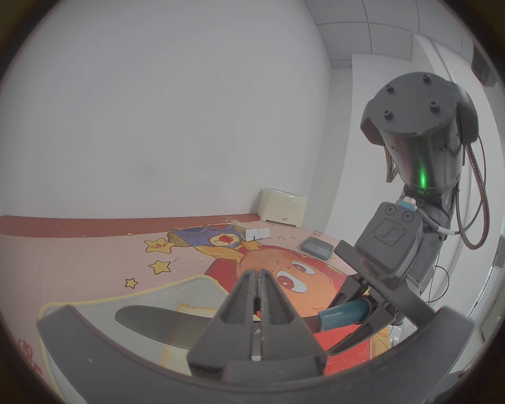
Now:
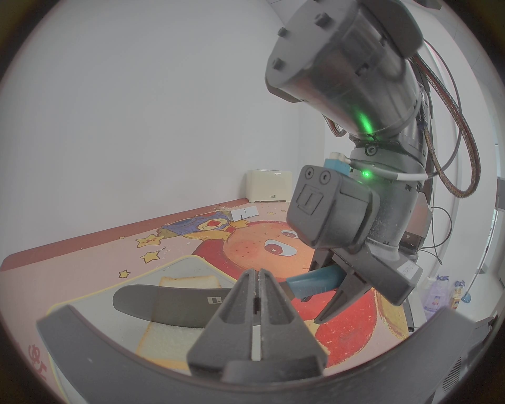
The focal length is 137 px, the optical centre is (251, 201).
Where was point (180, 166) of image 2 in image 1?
[202, 171]
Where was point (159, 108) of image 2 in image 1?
[195, 107]
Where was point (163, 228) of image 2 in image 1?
[174, 233]
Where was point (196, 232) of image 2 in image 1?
[208, 246]
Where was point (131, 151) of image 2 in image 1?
[157, 145]
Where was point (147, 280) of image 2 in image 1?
[158, 297]
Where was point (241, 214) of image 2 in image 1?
[254, 234]
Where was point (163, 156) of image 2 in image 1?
[188, 157]
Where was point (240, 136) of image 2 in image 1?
[265, 152]
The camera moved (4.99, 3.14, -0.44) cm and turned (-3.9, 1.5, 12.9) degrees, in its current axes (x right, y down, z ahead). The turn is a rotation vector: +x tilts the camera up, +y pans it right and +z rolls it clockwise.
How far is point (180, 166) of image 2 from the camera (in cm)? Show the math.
Match in image 1: (202, 171)
Lens distortion: too large to triangulate
Depth ~ 44.7 cm
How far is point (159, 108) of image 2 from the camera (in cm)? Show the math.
Match in image 1: (195, 107)
Lens distortion: too large to triangulate
Depth ~ 33.8 cm
